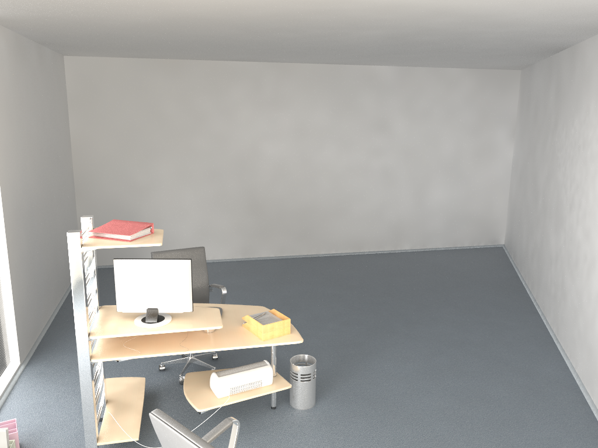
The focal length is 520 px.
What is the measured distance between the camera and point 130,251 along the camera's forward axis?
7.71 metres

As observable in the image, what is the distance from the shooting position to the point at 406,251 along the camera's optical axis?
8.71 metres

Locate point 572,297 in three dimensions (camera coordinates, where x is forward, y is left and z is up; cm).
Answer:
(490, -259, -69)

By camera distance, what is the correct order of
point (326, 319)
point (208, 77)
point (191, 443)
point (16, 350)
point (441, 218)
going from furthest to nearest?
1. point (441, 218)
2. point (208, 77)
3. point (326, 319)
4. point (16, 350)
5. point (191, 443)

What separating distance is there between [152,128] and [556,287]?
5589 millimetres

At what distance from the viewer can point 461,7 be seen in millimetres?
3514

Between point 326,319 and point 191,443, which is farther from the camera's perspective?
point 326,319

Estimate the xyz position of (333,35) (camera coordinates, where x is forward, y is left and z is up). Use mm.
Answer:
(4892, -323, 1779)

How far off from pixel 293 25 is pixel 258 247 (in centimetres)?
436

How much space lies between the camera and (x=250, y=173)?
7.87 metres

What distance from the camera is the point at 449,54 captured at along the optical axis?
20.8ft

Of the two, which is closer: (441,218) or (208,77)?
(208,77)

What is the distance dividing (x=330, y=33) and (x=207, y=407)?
3.36 metres

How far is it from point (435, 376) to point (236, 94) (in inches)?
193

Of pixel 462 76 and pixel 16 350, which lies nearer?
pixel 16 350

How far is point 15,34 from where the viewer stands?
488 centimetres

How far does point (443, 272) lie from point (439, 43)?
138 inches

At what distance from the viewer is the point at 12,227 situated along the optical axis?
4.58m

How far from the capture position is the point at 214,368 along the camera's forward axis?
4539 mm

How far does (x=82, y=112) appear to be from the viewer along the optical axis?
7170mm

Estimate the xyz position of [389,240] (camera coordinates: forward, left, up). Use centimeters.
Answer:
(863, -150, -28)

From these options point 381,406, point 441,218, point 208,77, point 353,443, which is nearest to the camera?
point 353,443

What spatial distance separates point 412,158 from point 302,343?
170 inches
